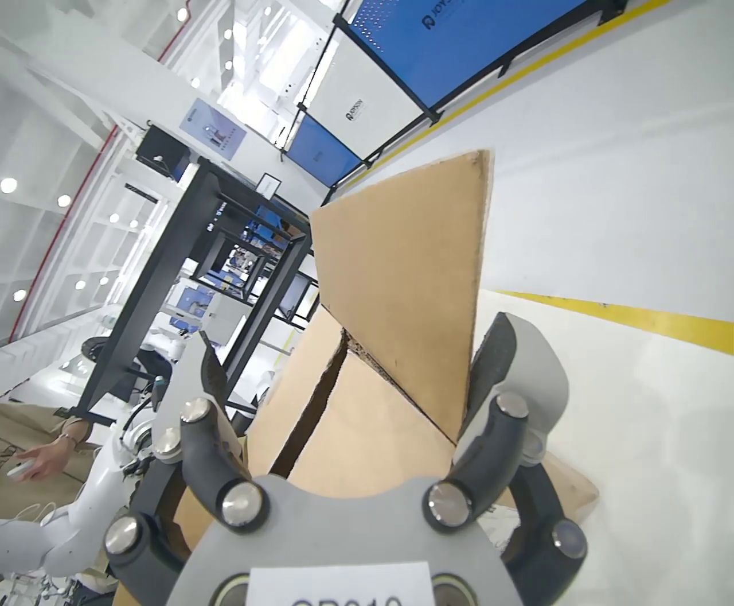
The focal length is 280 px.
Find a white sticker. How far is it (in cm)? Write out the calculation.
Position in the image: (383, 583)
Edge pixels: (249, 583), (431, 583)
Apparent span = 431 - 249 = 182 px
Real span ~ 3.2 cm
Depth = focal length * real span / apparent span = 280 * 3.2 / 182 = 4.9 cm
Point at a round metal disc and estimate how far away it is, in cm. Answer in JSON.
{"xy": [449, 505], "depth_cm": 5.6}
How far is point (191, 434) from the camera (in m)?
0.07
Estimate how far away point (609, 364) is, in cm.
21.8
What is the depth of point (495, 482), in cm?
6.2
